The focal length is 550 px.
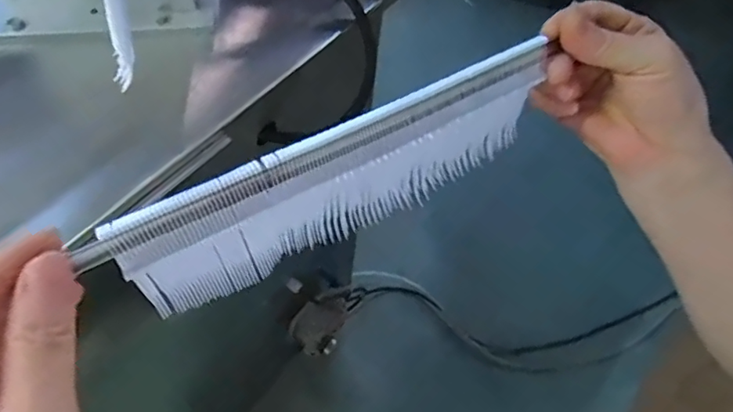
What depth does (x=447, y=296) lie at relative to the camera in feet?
4.772

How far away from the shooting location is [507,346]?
139.6 centimetres

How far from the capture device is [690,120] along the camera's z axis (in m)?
0.296

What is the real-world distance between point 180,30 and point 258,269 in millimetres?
397

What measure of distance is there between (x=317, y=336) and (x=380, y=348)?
40.2 centimetres

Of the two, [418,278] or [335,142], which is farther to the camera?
[418,278]

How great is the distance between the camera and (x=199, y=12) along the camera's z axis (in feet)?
1.897

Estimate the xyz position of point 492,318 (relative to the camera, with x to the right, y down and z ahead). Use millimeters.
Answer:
(322, 288, 1400)

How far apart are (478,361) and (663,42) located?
124.7cm

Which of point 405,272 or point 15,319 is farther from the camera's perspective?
point 405,272

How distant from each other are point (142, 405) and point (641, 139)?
1.303 m

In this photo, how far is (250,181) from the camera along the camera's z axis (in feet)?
0.727

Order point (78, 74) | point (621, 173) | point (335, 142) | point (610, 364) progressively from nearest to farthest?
point (335, 142)
point (621, 173)
point (78, 74)
point (610, 364)

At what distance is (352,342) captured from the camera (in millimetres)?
1463

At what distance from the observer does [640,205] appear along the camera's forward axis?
13.06 inches

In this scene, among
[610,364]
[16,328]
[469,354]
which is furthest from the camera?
[469,354]

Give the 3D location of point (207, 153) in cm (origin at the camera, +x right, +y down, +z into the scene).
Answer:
(-15.4, -5.0, 53.0)

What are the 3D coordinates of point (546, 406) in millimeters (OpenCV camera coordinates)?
(461, 515, 1404)

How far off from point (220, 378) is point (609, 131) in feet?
4.239

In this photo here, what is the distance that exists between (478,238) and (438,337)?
302 mm

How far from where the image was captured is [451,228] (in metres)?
1.366

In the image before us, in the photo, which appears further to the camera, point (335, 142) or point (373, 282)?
point (373, 282)

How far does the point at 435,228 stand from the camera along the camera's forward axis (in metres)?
1.391
